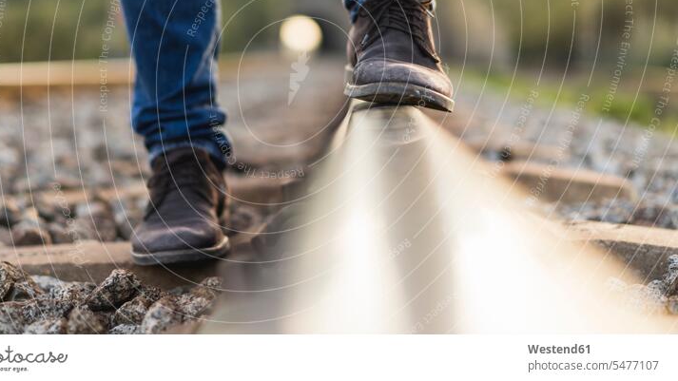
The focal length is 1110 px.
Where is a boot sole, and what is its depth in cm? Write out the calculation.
Position in the image: (400, 95)
Opposite edges: (345, 88), (453, 102)
Size in pixels = √((453 − 345)² + (102 − 88)²) = 109 px
True size ≈ 10.9 cm
Distance from the camera = focal length × true size ÷ size in pixels = 1110 × 10.9 ÷ 109 = 111.0 cm
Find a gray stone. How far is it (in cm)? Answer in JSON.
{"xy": [25, 313], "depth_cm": 105.0}
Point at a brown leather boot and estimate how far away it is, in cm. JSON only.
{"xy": [397, 52], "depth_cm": 116.1}
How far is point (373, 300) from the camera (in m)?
1.073
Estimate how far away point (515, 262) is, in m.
1.130
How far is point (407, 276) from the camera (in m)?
1.090
